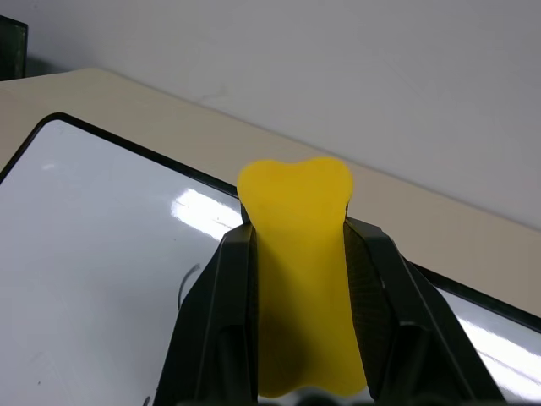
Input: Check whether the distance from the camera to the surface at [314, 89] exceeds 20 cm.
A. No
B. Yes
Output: B
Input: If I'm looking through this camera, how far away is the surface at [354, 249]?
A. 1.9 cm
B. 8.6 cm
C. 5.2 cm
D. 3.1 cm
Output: B
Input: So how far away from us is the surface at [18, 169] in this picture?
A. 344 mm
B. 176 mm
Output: B
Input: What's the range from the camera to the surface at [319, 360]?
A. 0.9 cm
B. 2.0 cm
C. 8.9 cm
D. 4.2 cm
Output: C
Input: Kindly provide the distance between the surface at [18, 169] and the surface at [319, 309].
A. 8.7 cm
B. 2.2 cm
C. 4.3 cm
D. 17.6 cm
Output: D
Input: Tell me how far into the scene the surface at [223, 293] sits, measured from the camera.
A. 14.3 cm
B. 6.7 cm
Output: B
